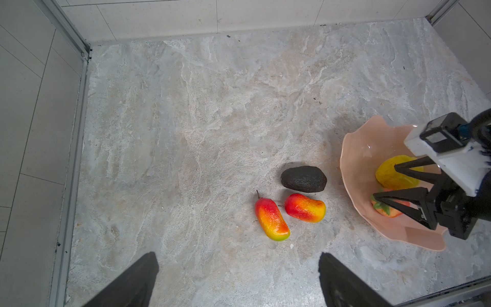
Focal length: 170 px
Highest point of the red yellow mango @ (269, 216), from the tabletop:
3.6 centimeters.
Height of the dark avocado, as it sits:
3.3 centimeters.
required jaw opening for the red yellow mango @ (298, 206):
4.3 centimeters.
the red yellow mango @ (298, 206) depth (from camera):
33.6 centimeters.
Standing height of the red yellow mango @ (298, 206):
3.2 centimeters.
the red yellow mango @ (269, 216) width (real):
4.3 centimeters.
